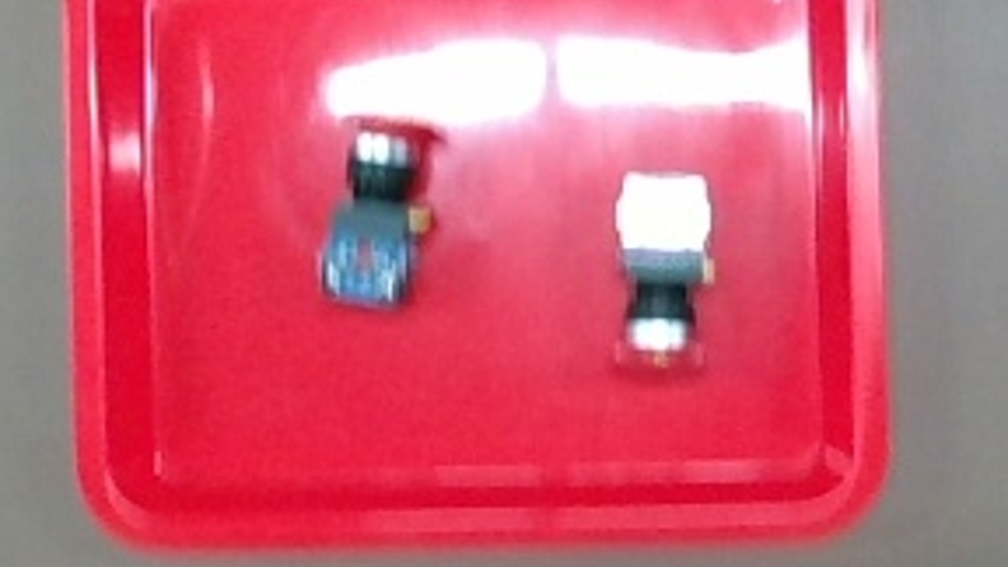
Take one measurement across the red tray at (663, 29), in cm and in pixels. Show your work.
Actual span ≈ 33.1 cm
Edges: (73, 232), (881, 208)
Apparent span = sqrt((881 - 73)^2 + (232 - 208)^2) = 808 px
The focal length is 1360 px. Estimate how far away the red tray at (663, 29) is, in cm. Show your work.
Distance = focal length * actual span / apparent span = 1360 * 33.1 / 808 = 55.7 cm
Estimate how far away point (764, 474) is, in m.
0.57
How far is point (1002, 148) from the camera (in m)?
0.57
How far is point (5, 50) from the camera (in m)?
0.58
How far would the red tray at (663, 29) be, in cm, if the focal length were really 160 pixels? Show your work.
Distance = focal length * actual span / apparent span = 160 * 33.1 / 808 = 6.6 cm
